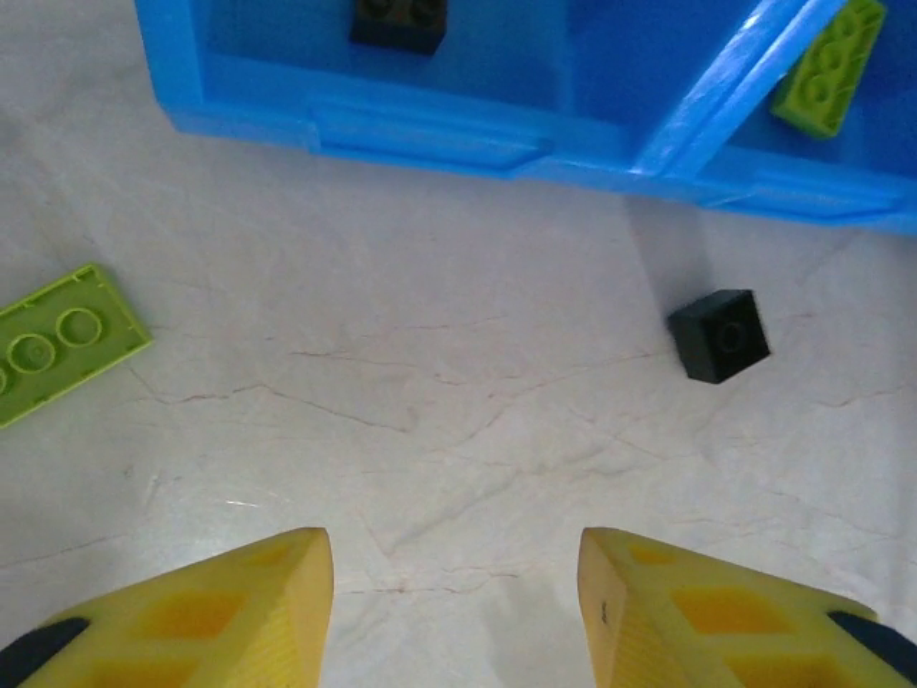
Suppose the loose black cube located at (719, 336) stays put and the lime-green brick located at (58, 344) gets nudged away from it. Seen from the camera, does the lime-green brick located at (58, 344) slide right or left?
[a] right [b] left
b
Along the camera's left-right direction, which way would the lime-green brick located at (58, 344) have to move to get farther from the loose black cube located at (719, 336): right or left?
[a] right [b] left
b
